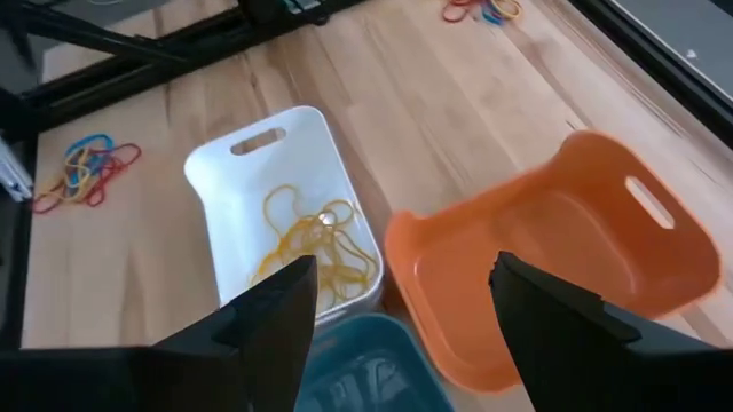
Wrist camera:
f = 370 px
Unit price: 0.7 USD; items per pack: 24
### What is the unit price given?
The unit price is 0.7 USD.

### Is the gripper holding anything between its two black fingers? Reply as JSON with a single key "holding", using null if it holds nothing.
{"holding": null}

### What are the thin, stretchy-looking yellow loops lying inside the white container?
Rubber bands

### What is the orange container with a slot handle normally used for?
It is normally used for storing and carrying small items.

### Quick one: depth of the surface at [61, 69] (cm)?
The surface at [61, 69] has a depth from the camera of 56.9 centimeters.

### Is it the case that the surface at [239, 396] lies farther from the camera than the surface at [601, 286]? Reply YES or NO.
NO

### The orange basket near [561, 258] or the surface at [104, 145], which one's closer?
For the surface at [104, 145] versus the orange basket near [561, 258], closer to the camera is the orange basket near [561, 258].

